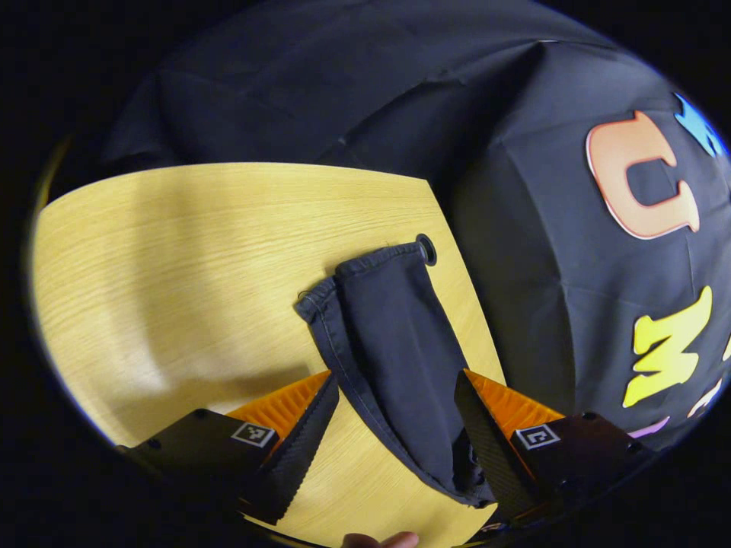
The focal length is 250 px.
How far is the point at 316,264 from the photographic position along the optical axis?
199 millimetres

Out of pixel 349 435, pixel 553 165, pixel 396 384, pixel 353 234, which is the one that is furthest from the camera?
pixel 553 165

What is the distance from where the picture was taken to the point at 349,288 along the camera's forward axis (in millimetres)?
182

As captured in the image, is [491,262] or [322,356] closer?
[322,356]

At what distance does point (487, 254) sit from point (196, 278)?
1.582ft

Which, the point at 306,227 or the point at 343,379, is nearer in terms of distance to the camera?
the point at 343,379

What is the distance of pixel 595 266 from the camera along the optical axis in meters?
0.315

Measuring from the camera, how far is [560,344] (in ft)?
1.254

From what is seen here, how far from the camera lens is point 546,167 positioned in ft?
1.070

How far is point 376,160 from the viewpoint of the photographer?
549 millimetres

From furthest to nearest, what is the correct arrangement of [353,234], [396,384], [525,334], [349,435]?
[525,334]
[353,234]
[396,384]
[349,435]

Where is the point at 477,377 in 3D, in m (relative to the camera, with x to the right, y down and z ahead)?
(0.061, 0.067, 0.115)

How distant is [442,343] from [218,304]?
9.38 inches

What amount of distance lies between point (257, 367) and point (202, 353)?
0.038 meters

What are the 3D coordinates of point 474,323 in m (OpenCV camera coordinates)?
(0.204, 0.109, 0.421)

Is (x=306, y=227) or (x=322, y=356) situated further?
(x=306, y=227)

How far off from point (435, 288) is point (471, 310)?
14.6cm

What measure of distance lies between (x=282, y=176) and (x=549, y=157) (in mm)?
462

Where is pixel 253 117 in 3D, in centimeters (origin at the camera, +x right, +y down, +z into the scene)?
(-29.3, -42.5, 43.0)

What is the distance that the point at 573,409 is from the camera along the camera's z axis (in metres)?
0.377

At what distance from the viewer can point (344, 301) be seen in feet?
0.598

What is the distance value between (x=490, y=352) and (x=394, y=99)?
68.7 cm

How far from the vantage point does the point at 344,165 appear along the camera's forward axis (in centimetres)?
59.5
